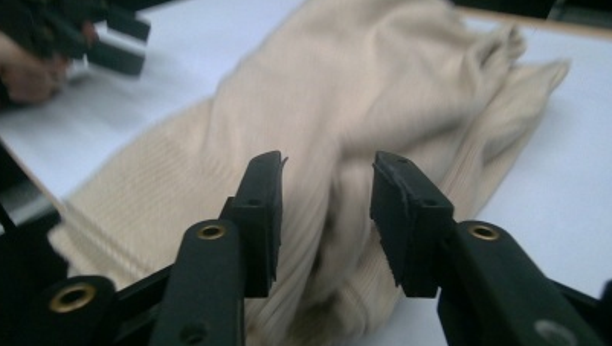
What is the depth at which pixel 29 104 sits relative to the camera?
0.955 feet

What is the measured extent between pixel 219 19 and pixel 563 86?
40.7 centimetres

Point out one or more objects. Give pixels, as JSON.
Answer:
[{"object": "sweater", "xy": [360, 84]}]

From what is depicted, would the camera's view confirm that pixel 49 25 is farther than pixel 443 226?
Yes

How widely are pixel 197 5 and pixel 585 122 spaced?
503mm

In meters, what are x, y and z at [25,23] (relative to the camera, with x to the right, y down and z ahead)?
(-0.204, -0.109, 0.235)

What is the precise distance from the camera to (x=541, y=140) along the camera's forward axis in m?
0.235

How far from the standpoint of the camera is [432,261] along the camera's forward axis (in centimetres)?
7.7

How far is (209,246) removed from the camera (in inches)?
2.59

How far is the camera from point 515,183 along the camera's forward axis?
20.5cm

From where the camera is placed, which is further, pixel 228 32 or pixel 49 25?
pixel 228 32

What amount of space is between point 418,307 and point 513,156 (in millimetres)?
128

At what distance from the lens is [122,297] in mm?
61

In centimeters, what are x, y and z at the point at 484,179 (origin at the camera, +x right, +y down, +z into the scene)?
(10.9, 0.4, 20.4)

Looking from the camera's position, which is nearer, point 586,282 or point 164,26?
point 586,282

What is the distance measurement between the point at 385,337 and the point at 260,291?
3.40 inches

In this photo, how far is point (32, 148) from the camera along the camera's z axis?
0.808ft

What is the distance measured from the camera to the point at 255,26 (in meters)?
0.429
